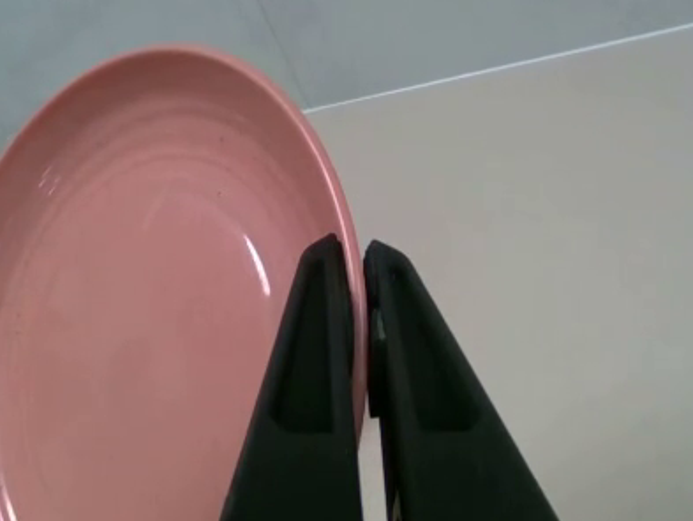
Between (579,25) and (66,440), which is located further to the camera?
(579,25)

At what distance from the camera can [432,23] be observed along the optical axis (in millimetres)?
702

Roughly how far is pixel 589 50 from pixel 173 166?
609 millimetres

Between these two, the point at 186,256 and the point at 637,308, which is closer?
the point at 186,256

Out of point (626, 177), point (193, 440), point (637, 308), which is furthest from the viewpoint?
point (626, 177)

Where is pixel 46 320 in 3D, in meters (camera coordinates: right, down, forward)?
(-0.100, 0.020, 0.184)

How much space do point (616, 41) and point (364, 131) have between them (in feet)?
0.954

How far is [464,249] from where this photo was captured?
0.491 m

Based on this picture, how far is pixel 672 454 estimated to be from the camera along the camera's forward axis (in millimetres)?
312

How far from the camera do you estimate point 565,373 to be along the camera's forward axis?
14.62 inches

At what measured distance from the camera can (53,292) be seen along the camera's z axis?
0.186 m

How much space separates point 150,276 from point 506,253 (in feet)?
1.153

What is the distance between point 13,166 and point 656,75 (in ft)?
1.882

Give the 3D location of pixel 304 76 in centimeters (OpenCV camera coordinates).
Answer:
(-6.2, -25.9, 81.4)

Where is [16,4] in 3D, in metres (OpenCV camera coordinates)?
(-0.515, -0.399, 0.866)

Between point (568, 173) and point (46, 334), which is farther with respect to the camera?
point (568, 173)

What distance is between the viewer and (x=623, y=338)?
0.374 meters

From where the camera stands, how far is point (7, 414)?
0.177 meters

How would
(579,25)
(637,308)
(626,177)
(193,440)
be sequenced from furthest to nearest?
1. (579,25)
2. (626,177)
3. (637,308)
4. (193,440)

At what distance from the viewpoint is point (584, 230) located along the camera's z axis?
0.455 meters

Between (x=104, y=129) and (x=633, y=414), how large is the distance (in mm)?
316

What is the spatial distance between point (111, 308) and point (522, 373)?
28.8 centimetres

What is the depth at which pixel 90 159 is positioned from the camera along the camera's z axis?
0.187m
